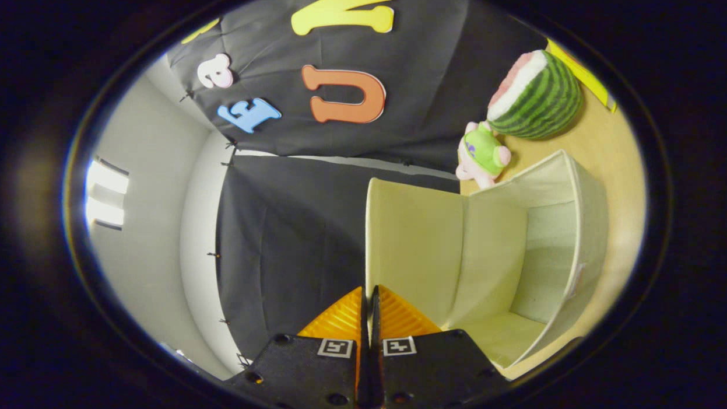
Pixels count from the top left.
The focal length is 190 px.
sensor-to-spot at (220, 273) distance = 0.839 m
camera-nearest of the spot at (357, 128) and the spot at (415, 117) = the spot at (415, 117)
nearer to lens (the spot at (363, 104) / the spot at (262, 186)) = the spot at (363, 104)
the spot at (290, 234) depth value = 0.949 m
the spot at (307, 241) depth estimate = 0.948 m
